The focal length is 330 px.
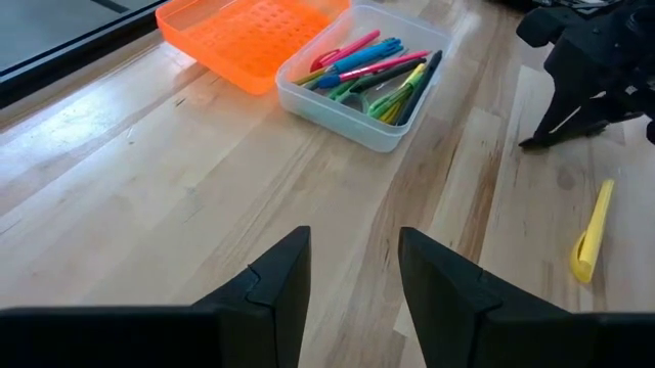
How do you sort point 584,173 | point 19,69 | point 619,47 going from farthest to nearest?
point 584,173
point 19,69
point 619,47

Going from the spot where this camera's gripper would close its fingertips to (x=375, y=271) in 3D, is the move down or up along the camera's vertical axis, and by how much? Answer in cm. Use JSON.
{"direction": "down", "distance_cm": 4.2}

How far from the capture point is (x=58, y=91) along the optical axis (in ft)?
0.989

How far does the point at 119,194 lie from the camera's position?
0.809ft

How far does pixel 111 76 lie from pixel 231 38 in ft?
0.420

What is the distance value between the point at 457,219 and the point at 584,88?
152 millimetres

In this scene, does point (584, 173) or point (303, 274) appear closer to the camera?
point (303, 274)

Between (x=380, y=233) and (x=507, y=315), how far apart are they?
20.4cm

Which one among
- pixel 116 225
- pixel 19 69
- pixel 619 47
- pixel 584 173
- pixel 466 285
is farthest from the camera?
pixel 584 173

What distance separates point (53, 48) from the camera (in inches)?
12.20

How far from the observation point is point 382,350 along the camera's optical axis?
0.678 ft

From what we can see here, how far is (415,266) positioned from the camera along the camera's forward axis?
0.292 feet

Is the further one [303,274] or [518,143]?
[518,143]

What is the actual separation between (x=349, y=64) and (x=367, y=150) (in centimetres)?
11.1

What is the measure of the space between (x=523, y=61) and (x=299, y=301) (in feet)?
1.710

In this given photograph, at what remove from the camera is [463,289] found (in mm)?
66

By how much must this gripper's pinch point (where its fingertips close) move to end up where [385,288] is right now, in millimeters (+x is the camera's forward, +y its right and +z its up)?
(123, 29, -52)

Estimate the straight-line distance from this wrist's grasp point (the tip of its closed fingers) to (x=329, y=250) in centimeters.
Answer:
13.7

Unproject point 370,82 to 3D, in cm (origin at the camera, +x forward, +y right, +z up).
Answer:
(35.1, 4.4, 11.1)

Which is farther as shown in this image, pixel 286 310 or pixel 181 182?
pixel 181 182

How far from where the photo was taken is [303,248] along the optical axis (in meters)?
0.087

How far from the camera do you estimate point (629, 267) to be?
10.79 inches

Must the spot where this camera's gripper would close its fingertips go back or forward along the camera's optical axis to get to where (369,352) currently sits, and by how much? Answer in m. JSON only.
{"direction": "forward", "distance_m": 0.096}

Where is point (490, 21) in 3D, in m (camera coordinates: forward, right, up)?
(0.535, 0.262, 0.269)

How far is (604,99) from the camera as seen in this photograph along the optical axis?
0.290m

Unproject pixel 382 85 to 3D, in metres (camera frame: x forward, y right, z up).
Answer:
(0.363, 0.058, 0.112)

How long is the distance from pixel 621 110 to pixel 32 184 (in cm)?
48.3
